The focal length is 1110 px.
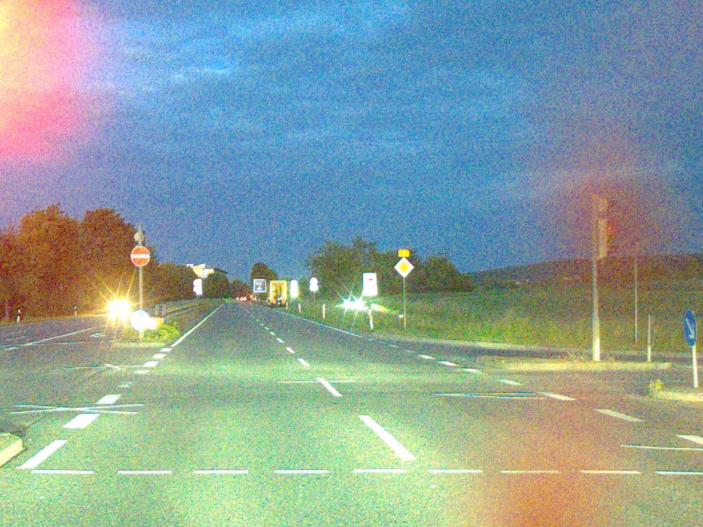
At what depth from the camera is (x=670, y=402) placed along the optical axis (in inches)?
689

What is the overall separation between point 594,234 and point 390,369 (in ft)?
19.3

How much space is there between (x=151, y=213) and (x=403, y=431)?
23088 millimetres

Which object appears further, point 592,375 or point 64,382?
point 592,375

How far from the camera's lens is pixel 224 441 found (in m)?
11.7

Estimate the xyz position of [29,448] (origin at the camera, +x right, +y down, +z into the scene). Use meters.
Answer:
(-3.22, 1.77, 10.86)

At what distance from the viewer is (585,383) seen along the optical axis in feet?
69.9

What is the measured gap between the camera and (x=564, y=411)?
15.8 meters

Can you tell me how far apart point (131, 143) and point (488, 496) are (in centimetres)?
2721

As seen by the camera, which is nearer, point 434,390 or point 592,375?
point 434,390

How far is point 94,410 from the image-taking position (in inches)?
589

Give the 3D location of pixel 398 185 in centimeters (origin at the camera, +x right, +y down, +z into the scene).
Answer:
(191, -305, 4613)

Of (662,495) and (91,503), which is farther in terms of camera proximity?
(662,495)

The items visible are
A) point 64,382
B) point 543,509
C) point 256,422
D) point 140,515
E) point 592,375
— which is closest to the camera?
point 140,515

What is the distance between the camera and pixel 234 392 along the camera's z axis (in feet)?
59.5

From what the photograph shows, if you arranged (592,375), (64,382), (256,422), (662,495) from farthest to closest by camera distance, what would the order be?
(592,375) → (64,382) → (256,422) → (662,495)

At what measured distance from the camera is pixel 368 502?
841 centimetres

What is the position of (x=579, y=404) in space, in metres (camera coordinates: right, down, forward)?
(3.36, 2.00, 16.81)

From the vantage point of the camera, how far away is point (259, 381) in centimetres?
2047

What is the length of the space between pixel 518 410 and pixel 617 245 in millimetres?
11474

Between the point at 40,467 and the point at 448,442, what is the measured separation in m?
4.41

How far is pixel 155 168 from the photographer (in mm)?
34664

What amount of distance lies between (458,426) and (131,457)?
4691 mm
